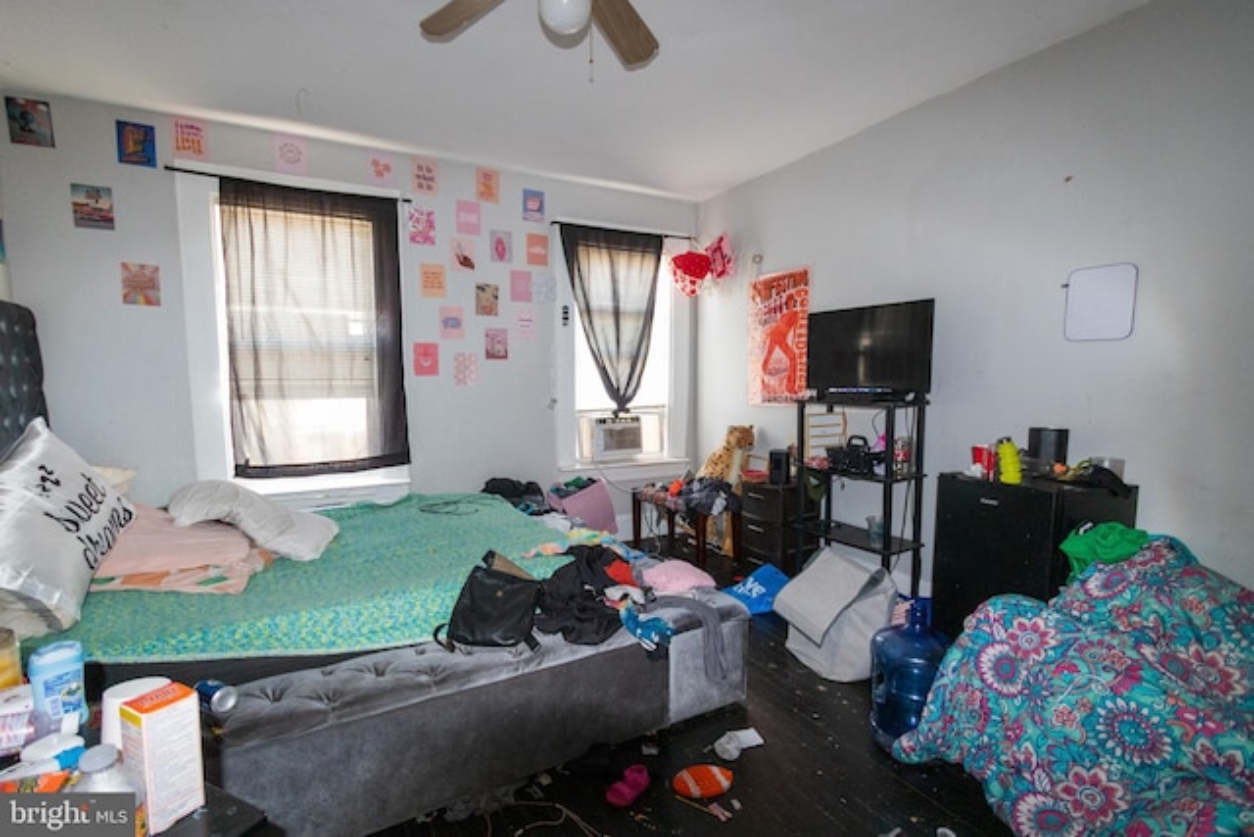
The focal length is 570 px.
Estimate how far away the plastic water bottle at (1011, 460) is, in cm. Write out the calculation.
Edges: (1007, 436), (1010, 484)
Physical size ≈ 20.0 cm
Apparent size = √((1010 − 1007)² + (484 − 436)²) = 48 px
Distance from the camera = focal length × physical size ÷ apparent size = 570 × 20.0 ÷ 48 = 237.5 cm
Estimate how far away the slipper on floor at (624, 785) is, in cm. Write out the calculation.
Edges: (646, 766), (610, 804)
Physical size ≈ 16.2 cm
Apparent size = √((646 − 610)² + (804 − 766)²) = 52 px
Distance from the camera = focal length × physical size ÷ apparent size = 570 × 16.2 ÷ 52 = 177.6 cm
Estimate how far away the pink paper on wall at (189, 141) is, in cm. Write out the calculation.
Edges: (189, 118), (189, 158)
Physical size ≈ 21.2 cm
Apparent size = 158 − 118 = 40 px
Distance from the camera = focal length × physical size ÷ apparent size = 570 × 21.2 ÷ 40 = 302.1 cm
